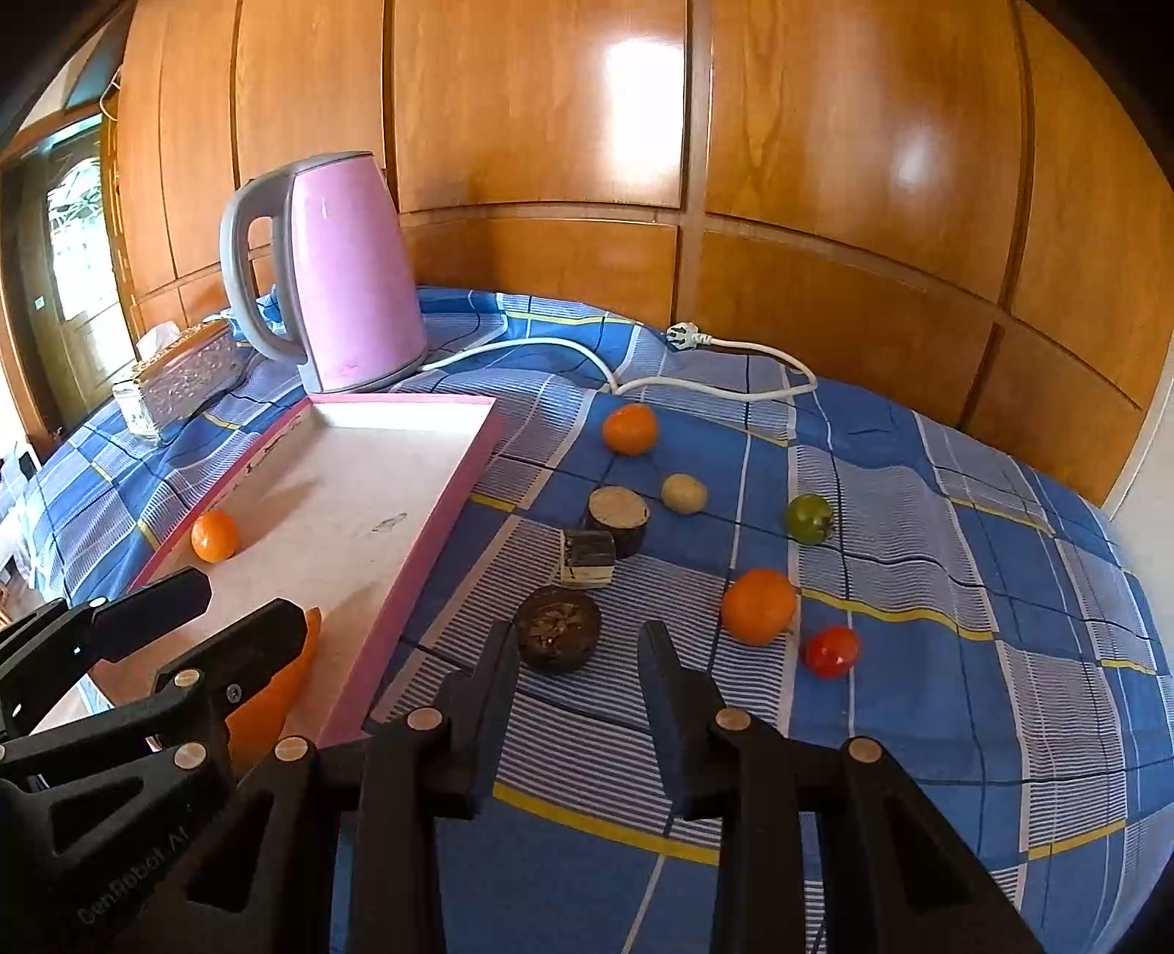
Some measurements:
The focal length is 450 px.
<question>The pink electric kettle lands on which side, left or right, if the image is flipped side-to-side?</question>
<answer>right</answer>
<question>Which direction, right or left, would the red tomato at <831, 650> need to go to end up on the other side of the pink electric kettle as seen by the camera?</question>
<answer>left</answer>
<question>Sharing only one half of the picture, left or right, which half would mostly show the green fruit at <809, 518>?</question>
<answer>right</answer>
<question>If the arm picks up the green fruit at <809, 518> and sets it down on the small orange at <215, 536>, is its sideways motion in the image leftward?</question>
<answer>yes</answer>
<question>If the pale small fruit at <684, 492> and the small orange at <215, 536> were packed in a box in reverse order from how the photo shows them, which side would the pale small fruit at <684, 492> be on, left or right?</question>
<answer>left</answer>
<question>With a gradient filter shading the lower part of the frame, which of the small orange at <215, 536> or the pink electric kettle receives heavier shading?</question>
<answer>the small orange</answer>
